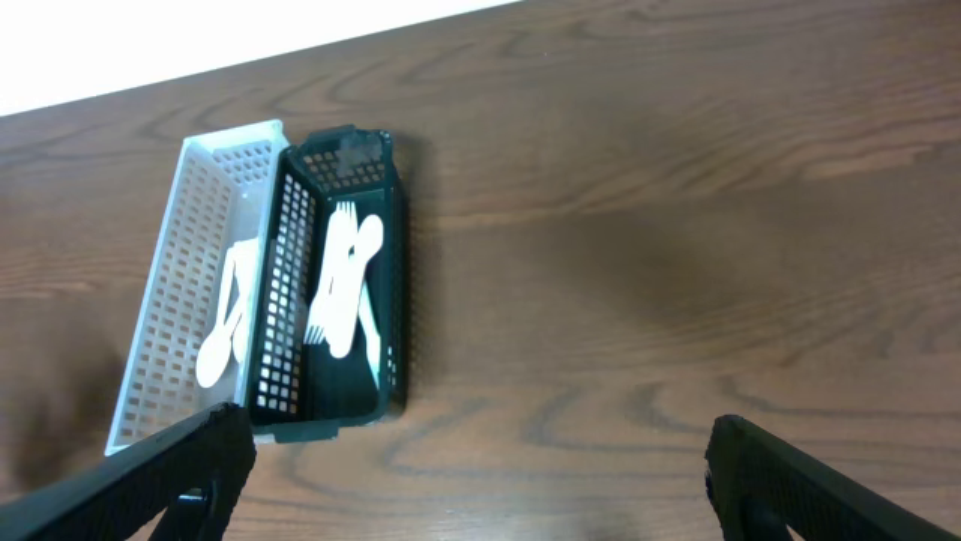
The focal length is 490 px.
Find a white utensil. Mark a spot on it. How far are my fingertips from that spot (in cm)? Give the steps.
Where the fingertips would meet: pixel (475, 447), depth: about 9.5 cm
White utensil: pixel (349, 286), depth: about 50.9 cm
Forward = object depth - fingertip depth = 50.9 - 9.5 = 41.4 cm
Right of the fingertips: about -13.2 cm
Down from the fingertips: about -1.6 cm
Total distance = sqrt(forward^2 + right^2 + down^2) = sqrt(41.4^2 + (-13.2)^2 + (-1.6)^2) = 43.5 cm
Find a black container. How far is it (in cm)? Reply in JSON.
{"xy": [316, 395], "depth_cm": 48.1}
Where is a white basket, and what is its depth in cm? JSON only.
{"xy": [221, 193], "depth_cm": 58.0}
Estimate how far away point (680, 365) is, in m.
0.427
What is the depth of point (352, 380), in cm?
48.1
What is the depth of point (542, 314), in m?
0.472
